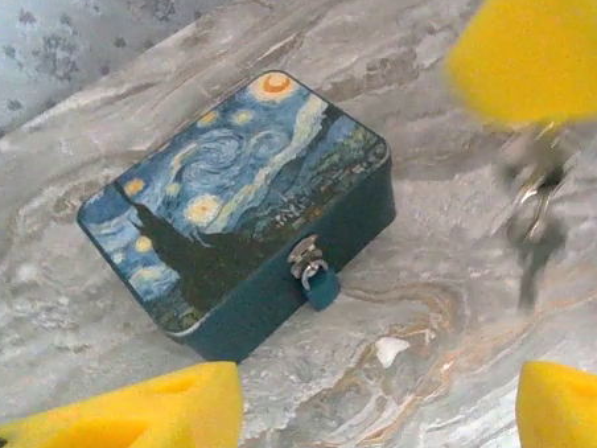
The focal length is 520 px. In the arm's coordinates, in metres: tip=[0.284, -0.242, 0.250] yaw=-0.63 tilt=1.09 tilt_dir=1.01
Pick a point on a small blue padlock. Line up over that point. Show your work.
Small blue padlock: pixel (320, 286)
Going straight down, the gripper lands: below the image
Error right in the image ≈ -0.064 m
Error up in the image ≈ 0.127 m
Image right, in the arm's axes = (cos(yaw), sin(yaw)) = (cos(-0.63), sin(-0.63)) = (0.808, -0.589)
Image up, in the arm's axes = (-sin(yaw), cos(yaw)) = (0.589, 0.808)
Move = error right · image right + error up · image up = -0.064 · (0.808, -0.589) + 0.127 · (0.589, 0.808) = (0.023, 0.140) m
Goal = tip + move = (0.284, -0.242) + (0.023, 0.140) = (0.307, -0.102) m
Distance to move = √(0.023² + 0.140²) = 0.142 m
Lined up before the move (within 0.02 m)? 0.142 ≥ 0.02, so no
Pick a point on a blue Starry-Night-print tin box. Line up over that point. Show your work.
Blue Starry-Night-print tin box: pixel (233, 209)
Going straight down, the gripper lands: below the image
Error right in the image ≈ -0.110 m
Error up in the image ≈ 0.155 m
Image right, in the arm's axes = (cos(yaw), sin(yaw)) = (cos(-0.63), sin(-0.63)) = (0.808, -0.589)
Image up, in the arm's axes = (-sin(yaw), cos(yaw)) = (0.589, 0.808)
Move = error right · image right + error up · image up = -0.110 · (0.808, -0.589) + 0.155 · (0.589, 0.808) = (0.002, 0.190) m
Goal = tip + move = (0.284, -0.242) + (0.002, 0.190) = (0.286, -0.052) m
Distance to move = √(0.002² + 0.190²) = 0.190 m
Lined up before the move (within 0.02 m)? 0.190 ≥ 0.02, so no
